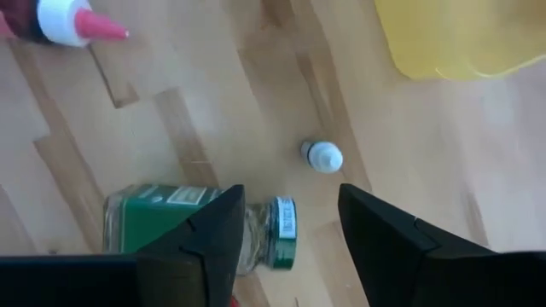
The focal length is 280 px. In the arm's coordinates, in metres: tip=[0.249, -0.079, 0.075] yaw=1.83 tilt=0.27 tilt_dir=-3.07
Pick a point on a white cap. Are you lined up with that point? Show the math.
White cap: pixel (325, 156)
Going straight down, the gripper lands at: (279, 168)
Gap right in the image ~ 0.022 m
Gap up in the image ~ 0.012 m
Image right, in the arm's axes = (cos(yaw), sin(yaw)) = (cos(1.83), sin(1.83)) = (-0.256, 0.967)
Image up, in the arm's axes = (-sin(yaw), cos(yaw)) = (-0.967, -0.256)
Move = gap right * image right + gap up * image up = 0.022 * (-0.256, 0.967) + 0.012 * (-0.967, -0.256) = (-0.017, 0.018) m
Target = tip + move = (0.249, -0.079) + (-0.017, 0.018) = (0.232, -0.061) m
Distance to move = sqrt((-0.017)**2 + 0.018**2) = 0.025 m
Lined up (within 0.02 m)? 0.025 >= 0.02, so no
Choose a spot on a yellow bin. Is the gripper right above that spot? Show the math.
Yellow bin: pixel (496, 34)
Going straight down, the gripper lands at: (279, 168)
Gap right in the image ~ 0.144 m
Gap up in the image ~ 0.091 m
Image right, in the arm's axes = (cos(yaw), sin(yaw)) = (cos(1.83), sin(1.83)) = (-0.256, 0.967)
Image up, in the arm's axes = (-sin(yaw), cos(yaw)) = (-0.967, -0.256)
Move = gap right * image right + gap up * image up = 0.144 * (-0.256, 0.967) + 0.091 * (-0.967, -0.256) = (-0.125, 0.116) m
Target = tip + move = (0.249, -0.079) + (-0.125, 0.116) = (0.124, 0.037) m
Distance to move = sqrt((-0.125)**2 + 0.116**2) = 0.171 m
Lined up (within 0.02 m)? 0.171 >= 0.02, so no
